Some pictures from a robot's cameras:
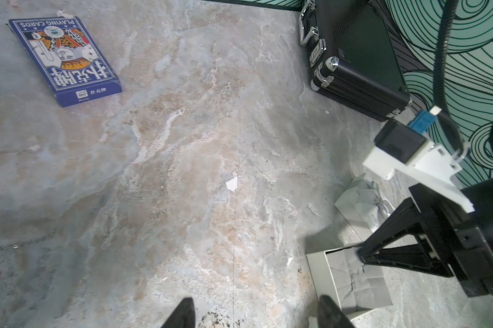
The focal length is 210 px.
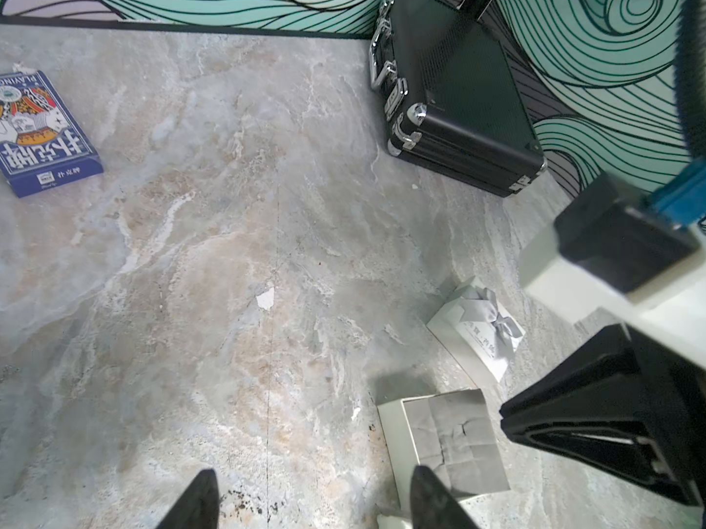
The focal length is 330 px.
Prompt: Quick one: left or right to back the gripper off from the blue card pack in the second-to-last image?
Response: right

